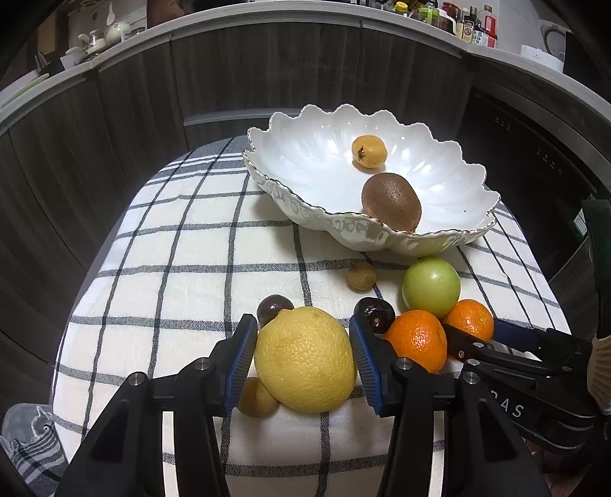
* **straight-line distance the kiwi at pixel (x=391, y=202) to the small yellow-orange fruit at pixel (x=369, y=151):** 117 mm.
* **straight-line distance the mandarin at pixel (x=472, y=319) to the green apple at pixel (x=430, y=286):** 43 mm.
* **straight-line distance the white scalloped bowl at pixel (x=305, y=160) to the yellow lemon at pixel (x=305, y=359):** 261 mm.
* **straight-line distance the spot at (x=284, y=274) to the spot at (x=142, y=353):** 135 mm.
